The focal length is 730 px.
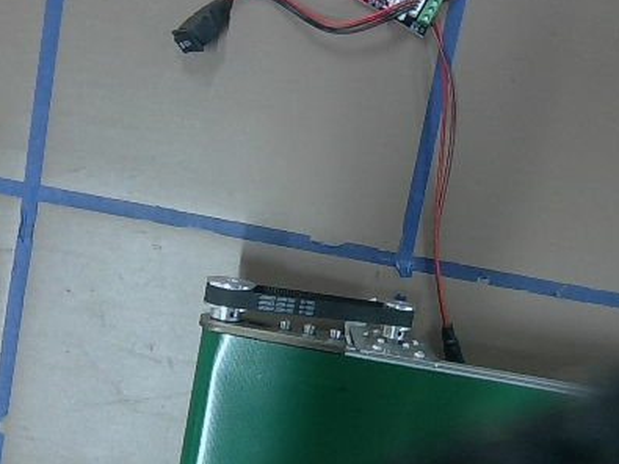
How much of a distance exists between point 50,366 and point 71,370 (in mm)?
13

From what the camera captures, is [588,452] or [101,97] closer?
[588,452]

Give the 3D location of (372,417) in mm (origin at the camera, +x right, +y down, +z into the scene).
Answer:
(35, 104, 402)

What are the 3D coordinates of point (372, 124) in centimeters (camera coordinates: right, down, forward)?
(3.9, -6.7, 45.9)

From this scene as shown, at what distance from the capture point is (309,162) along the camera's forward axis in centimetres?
46.1

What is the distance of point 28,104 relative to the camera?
455 millimetres

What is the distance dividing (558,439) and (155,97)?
362 millimetres

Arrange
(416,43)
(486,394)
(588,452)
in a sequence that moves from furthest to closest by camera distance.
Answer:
(416,43), (486,394), (588,452)

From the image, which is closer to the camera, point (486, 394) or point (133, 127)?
point (486, 394)

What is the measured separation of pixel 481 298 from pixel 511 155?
0.093 metres

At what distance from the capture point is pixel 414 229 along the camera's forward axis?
0.465 m

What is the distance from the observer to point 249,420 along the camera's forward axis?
0.401 m

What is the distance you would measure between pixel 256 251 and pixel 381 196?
0.087 meters

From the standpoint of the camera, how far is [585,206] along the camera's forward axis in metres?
0.465

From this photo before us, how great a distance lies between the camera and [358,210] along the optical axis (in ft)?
1.522

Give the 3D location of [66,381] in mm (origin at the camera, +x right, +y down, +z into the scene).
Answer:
(-157, 97, 472)

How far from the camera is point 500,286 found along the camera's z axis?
0.470 m

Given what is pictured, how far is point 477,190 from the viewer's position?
464 mm

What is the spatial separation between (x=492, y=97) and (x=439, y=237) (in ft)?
0.307

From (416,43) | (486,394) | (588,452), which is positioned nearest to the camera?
(588,452)

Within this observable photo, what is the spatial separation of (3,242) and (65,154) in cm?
6.8

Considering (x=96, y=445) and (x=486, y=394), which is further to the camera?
(x=96, y=445)

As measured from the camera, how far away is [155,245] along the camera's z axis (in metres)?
0.464
